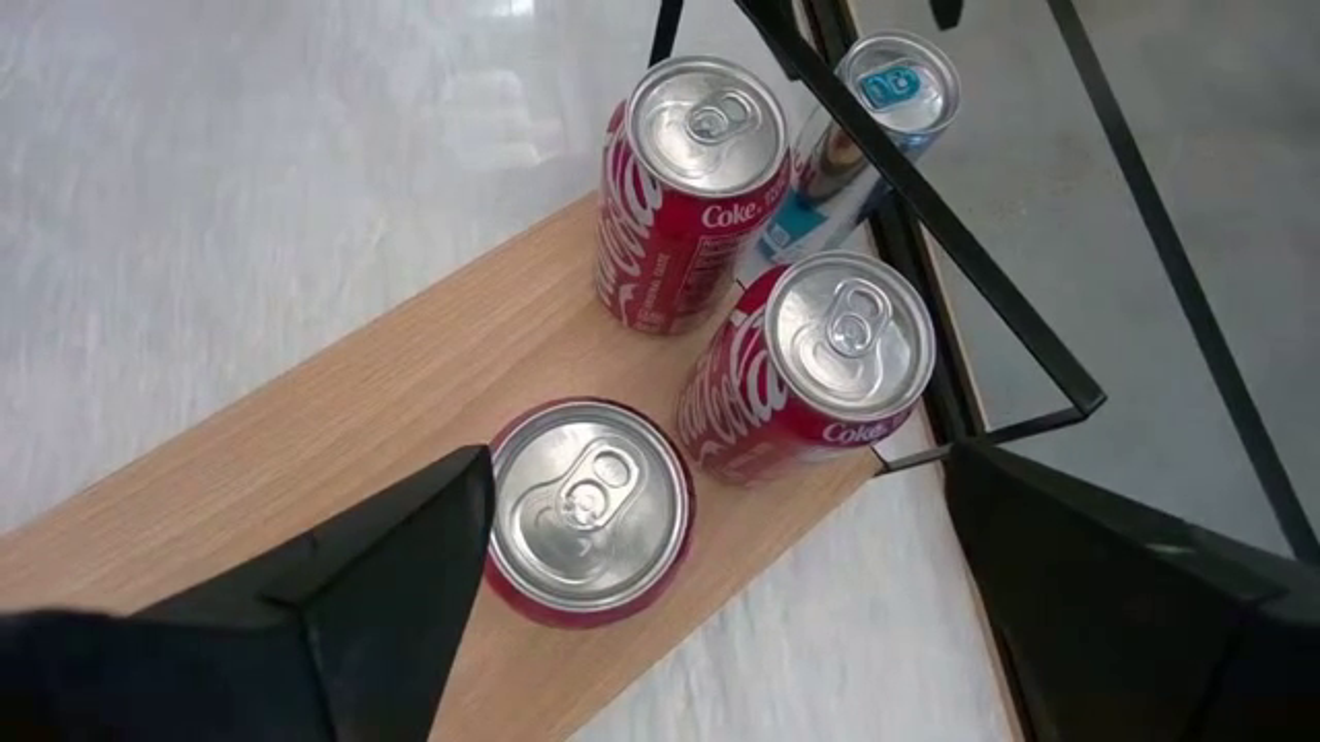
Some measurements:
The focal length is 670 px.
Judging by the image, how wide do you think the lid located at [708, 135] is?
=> 2.0 in
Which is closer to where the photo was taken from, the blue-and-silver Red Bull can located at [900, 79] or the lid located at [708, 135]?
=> the lid
